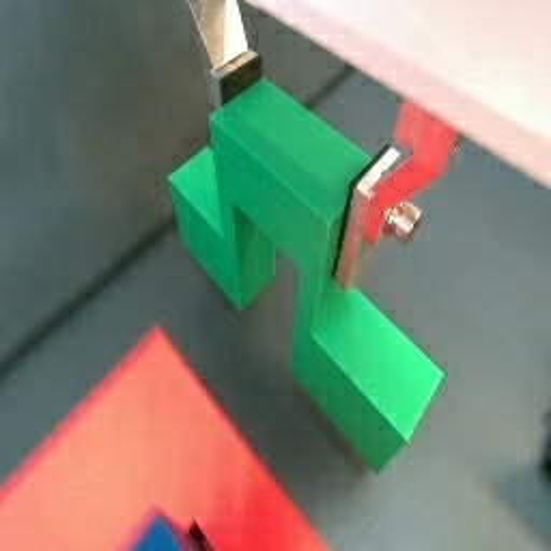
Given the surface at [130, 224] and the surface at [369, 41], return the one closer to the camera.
The surface at [369, 41]
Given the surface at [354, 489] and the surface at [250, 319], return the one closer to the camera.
The surface at [354, 489]
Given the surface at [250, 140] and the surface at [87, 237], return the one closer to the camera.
The surface at [250, 140]
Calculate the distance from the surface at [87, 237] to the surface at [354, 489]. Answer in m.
0.214m
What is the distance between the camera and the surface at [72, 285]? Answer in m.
0.231m
